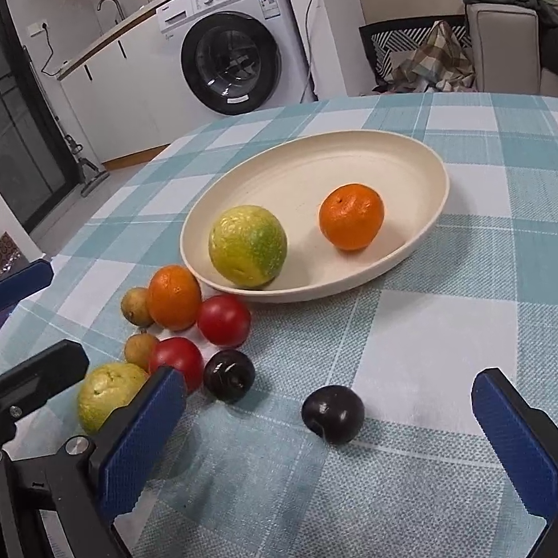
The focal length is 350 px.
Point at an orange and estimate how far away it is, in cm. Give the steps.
Position in the image: (351, 214)
Edges: (333, 243), (370, 187)
Span in pixels = √((370 − 333)² + (243 − 187)²) = 67 px
Actual span ≈ 4.0 cm
Distance = focal length × actual span / span in pixels = 350 × 4.0 / 67 = 20.9 cm
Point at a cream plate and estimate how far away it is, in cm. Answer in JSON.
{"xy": [294, 175], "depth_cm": 30.4}
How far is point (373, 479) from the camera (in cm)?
12.6
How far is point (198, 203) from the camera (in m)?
0.270
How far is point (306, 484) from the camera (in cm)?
13.0
